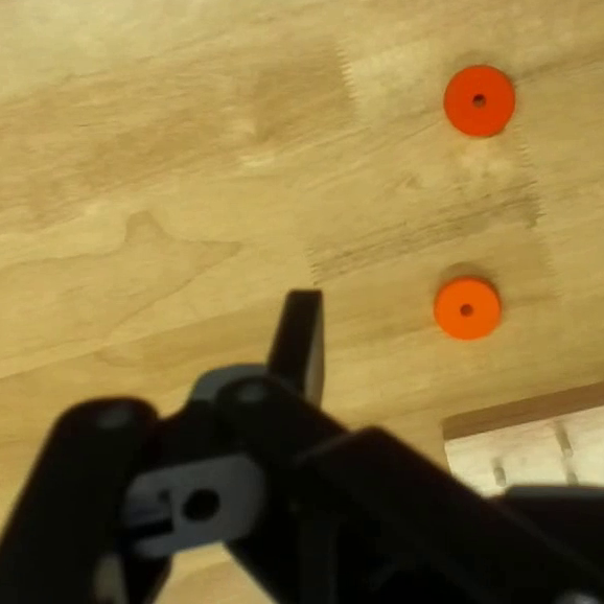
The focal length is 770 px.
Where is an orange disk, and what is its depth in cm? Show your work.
Location: (466, 299)
Edges: (435, 308), (501, 308)
Size in the image = 501 - 435 = 66 px
Physical size ≈ 3.6 cm
Depth = focal length · physical size / size in the image = 770 · 3.6 / 66 = 42.0 cm
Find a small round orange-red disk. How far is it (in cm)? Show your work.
Location: (480, 93)
Edges: (444, 100), (514, 100)
Size in the image = 514 - 444 = 70 px
Physical size ≈ 3.6 cm
Depth = focal length · physical size / size in the image = 770 · 3.6 / 70 = 39.6 cm
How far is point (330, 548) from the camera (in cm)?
9.7
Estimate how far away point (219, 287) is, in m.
0.439
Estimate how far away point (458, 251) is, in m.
0.428
